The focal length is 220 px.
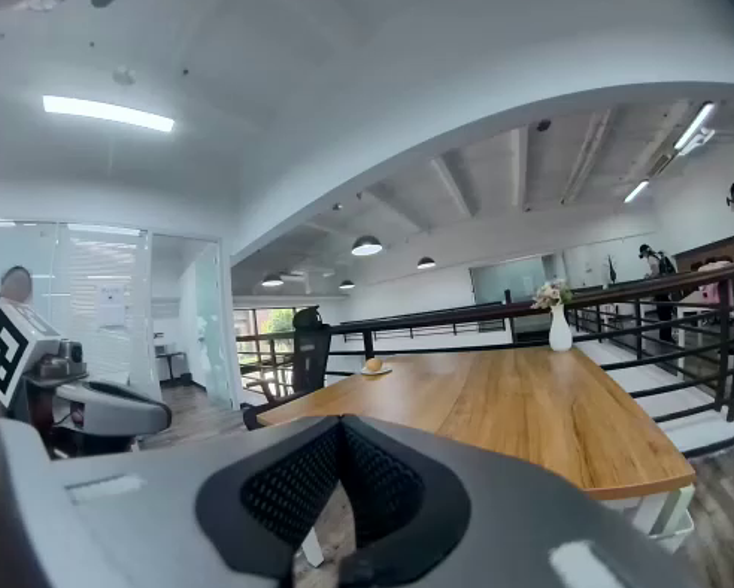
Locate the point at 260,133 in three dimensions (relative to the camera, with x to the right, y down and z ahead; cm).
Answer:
(-135.9, -217.1, 245.9)

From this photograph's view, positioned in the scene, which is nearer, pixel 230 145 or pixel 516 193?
pixel 230 145

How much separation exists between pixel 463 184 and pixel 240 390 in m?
5.87

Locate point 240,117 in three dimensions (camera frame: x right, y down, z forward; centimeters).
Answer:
(-147.6, -221.2, 212.0)

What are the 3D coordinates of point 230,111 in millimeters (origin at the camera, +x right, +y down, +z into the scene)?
(-1552, -2226, 1989)

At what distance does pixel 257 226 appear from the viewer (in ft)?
8.57

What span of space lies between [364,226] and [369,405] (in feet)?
18.86

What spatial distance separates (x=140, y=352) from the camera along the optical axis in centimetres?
178.4

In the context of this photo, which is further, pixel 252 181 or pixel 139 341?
pixel 252 181

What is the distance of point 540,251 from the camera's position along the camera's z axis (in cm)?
536.6

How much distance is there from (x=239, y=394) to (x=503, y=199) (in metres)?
7.08

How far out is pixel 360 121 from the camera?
1.77m

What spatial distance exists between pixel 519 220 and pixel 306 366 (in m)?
6.67

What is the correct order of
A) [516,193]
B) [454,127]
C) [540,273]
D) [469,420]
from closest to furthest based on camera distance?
[469,420] → [454,127] → [516,193] → [540,273]

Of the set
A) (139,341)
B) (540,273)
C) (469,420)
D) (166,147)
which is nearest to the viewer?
(469,420)

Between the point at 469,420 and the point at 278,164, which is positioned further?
the point at 278,164

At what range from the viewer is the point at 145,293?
1.93m

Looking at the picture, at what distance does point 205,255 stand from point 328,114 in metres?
2.79

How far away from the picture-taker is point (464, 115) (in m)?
1.27

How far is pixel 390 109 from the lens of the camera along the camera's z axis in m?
1.60

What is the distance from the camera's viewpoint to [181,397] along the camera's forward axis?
3133 mm

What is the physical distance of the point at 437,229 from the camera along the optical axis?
6760mm

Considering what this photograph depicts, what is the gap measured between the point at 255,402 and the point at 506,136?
18.982 feet
